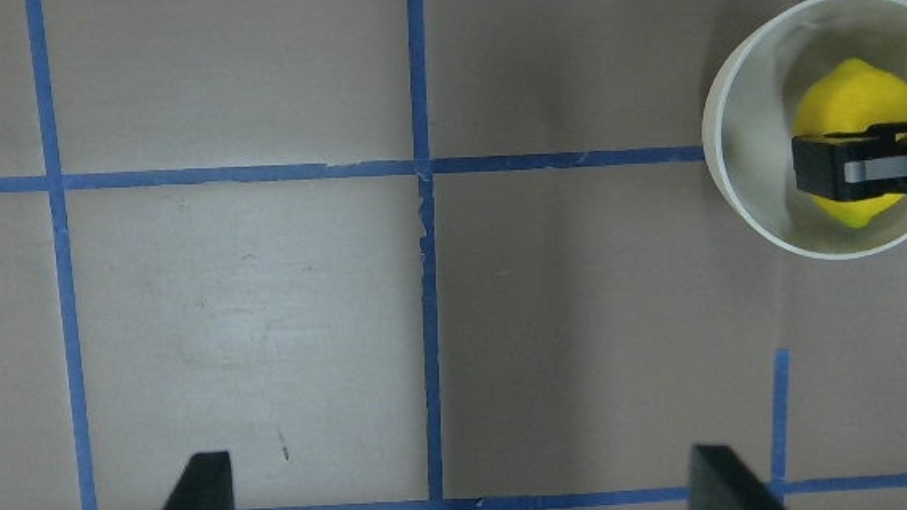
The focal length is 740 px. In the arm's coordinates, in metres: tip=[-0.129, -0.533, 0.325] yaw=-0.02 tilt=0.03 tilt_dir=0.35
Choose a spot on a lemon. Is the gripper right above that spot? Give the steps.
Lemon: pixel (859, 97)
Where the gripper would land: (409, 232)
Error right in the picture ≈ 0.253 m
Error up in the picture ≈ 0.082 m
Picture right, in the arm's axes = (cos(yaw), sin(yaw)) = (cos(-0.02), sin(-0.02)) = (1.000, -0.020)
Picture up, in the arm's axes = (-sin(yaw), cos(yaw)) = (0.020, 1.000)
Move = error right * picture right + error up * picture up = 0.253 * (1.000, -0.020) + 0.082 * (0.020, 1.000) = (0.255, 0.077) m
Target = tip + move = (-0.129, -0.533) + (0.255, 0.077) = (0.126, -0.456) m
Length of the move = sqrt(0.255^2 + 0.077^2) = 0.266 m
Lined up (within 0.02 m)? 0.266 >= 0.02, so no
